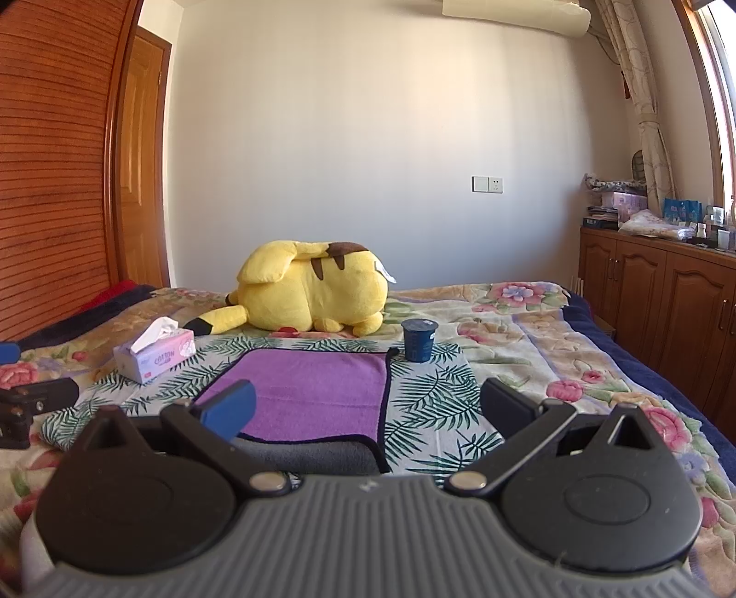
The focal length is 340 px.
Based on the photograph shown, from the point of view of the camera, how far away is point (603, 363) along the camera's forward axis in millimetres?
576

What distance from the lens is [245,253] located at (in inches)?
73.22

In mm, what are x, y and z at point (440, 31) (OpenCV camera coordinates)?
(394, -1490, 1420)

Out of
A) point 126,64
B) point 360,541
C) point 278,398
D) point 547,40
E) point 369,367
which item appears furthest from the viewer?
point 547,40

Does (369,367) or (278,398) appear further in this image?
(369,367)

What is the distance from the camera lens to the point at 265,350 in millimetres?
650

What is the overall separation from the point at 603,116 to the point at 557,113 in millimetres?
333

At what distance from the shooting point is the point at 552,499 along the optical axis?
4.6 cm

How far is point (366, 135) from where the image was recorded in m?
1.632

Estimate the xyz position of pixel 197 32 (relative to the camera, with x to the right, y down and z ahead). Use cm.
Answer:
(-112.2, -175.4, 148.6)

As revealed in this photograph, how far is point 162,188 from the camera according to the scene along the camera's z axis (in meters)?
1.739

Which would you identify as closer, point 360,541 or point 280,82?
point 360,541

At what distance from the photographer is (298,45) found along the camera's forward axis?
4.925 feet

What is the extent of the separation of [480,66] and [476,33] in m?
0.230

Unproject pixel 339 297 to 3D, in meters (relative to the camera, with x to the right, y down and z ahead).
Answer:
(-0.069, -0.008, 0.801)

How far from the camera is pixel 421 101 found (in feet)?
5.109

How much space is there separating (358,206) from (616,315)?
1.421 m

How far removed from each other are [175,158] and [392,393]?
79.74 inches

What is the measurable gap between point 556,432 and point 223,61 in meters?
2.289

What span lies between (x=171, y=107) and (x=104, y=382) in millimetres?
1970

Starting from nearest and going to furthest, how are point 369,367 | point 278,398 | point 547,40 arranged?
point 278,398 → point 369,367 → point 547,40

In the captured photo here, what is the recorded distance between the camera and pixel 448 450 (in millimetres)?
368
